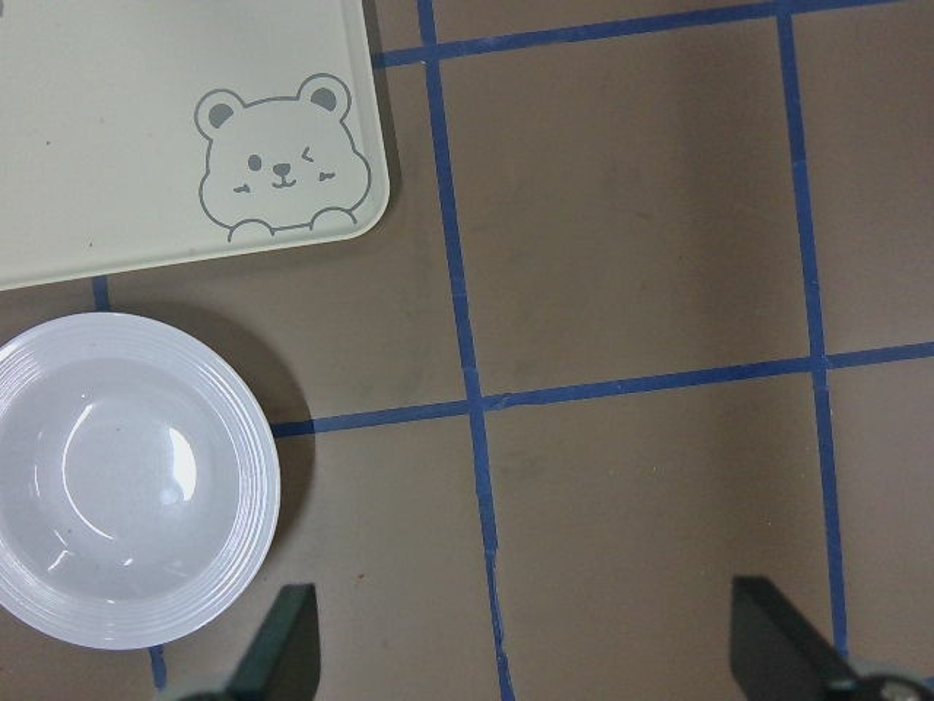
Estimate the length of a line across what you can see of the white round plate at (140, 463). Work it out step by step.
Actual size ~ 22.3 cm
Edge pixels: (140, 317), (140, 647)
Size in the image = 647 - 317 = 330 px
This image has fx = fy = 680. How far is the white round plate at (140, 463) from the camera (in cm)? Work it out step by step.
Distance = focal length * actual size / size in the image = 680 * 22.3 / 330 = 46.0 cm
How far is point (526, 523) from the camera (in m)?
0.478
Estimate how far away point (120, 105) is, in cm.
45.4
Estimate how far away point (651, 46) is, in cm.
45.1
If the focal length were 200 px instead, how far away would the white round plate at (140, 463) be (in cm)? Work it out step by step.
Distance = focal length * actual size / size in the image = 200 * 22.3 / 330 = 13.5 cm
